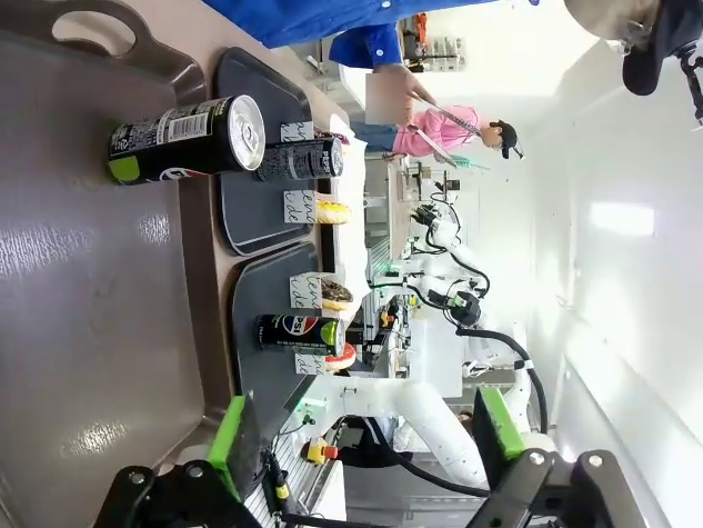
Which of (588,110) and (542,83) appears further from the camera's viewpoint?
(542,83)

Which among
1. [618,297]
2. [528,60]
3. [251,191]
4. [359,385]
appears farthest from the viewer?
[528,60]

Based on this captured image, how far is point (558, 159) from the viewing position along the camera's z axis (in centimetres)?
337.6

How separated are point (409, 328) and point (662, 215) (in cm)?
187.9

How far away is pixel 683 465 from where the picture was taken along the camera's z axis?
4.790 feet

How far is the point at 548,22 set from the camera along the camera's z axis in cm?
316.1

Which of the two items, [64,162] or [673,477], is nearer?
[64,162]

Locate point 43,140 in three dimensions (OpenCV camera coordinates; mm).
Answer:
(-200, -83, 199)

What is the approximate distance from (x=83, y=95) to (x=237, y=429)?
0.264m

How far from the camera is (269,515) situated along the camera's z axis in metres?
0.858

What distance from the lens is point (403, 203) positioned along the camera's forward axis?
116.79 inches

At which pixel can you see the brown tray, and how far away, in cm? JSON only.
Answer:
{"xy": [97, 332], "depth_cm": 25.2}

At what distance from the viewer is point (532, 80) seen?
3388 millimetres

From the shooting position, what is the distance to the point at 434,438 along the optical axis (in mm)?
979

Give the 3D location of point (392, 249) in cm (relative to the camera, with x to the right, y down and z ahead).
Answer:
(27.7, -9.9, 269.5)

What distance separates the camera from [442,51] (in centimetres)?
361.7

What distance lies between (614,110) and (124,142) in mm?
3096

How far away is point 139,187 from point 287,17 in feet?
1.219

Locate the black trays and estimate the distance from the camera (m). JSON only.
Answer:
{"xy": [245, 187], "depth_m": 0.499}
